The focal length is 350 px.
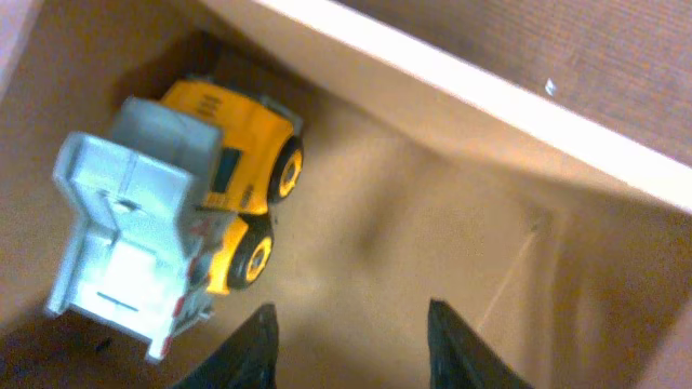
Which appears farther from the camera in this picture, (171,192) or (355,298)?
(355,298)

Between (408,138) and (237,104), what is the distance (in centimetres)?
8.3

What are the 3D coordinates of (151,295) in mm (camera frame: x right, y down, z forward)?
(-67, 36, 122)

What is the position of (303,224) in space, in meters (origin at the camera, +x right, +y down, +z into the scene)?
(-0.021, 0.016, 0.184)

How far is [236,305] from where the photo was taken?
7.41 inches

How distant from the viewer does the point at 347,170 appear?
181 millimetres

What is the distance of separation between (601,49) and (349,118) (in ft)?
0.42

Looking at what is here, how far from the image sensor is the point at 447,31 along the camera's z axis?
0.585ft

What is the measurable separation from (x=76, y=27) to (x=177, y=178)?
0.07 meters

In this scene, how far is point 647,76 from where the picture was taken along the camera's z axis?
16.6 centimetres

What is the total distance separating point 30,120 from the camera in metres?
0.11

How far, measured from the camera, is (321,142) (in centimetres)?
18.3

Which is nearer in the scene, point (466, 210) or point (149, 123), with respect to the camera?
point (149, 123)

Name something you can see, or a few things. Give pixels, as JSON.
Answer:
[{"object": "truck", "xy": [172, 216]}]

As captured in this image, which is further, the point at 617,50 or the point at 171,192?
the point at 617,50

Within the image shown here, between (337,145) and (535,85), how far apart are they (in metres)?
0.10

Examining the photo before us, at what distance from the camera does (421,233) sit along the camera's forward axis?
6.97 inches

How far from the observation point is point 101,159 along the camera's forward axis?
104 mm
